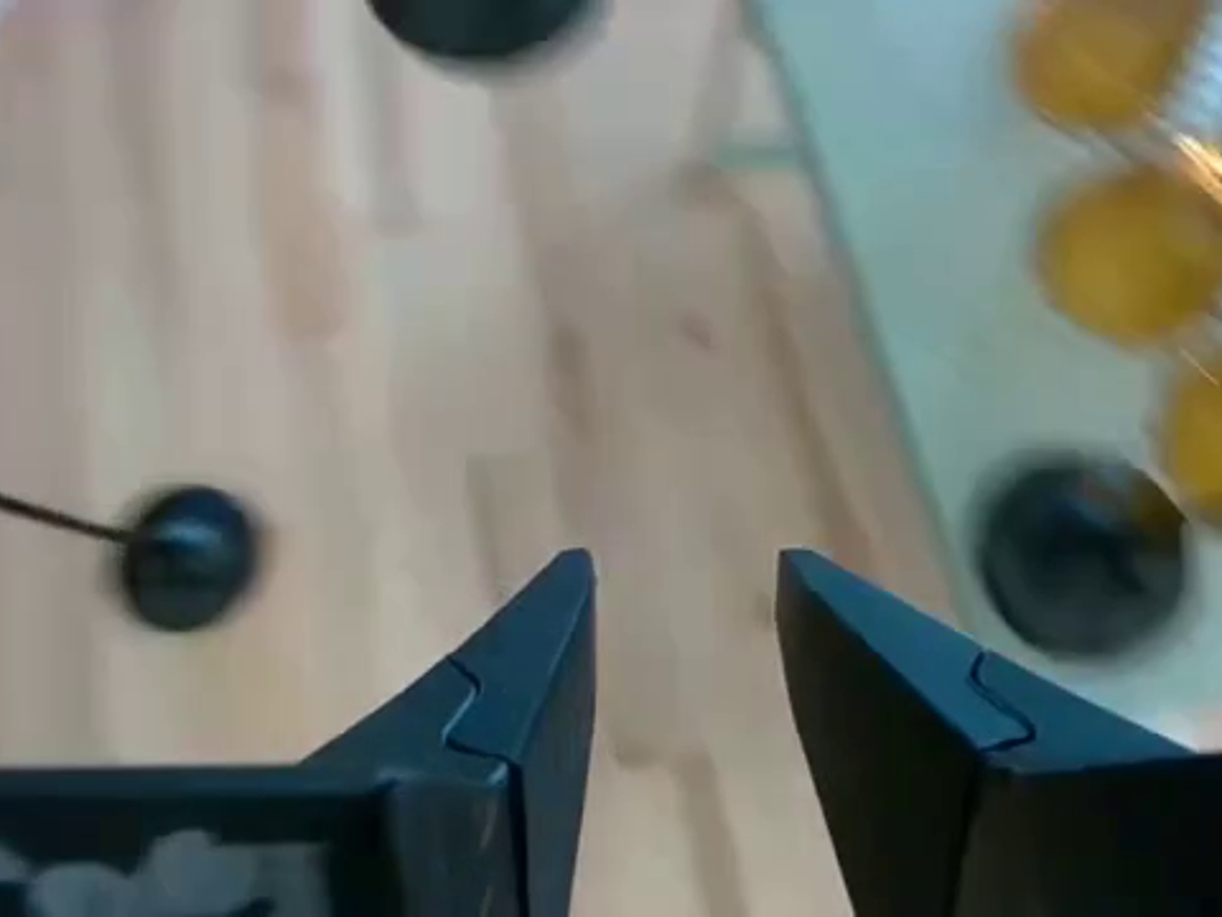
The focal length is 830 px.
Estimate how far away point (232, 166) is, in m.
0.452
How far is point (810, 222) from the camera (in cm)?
45.1
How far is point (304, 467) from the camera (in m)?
0.409
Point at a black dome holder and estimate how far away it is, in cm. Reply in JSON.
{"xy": [1080, 551], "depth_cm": 25.5}
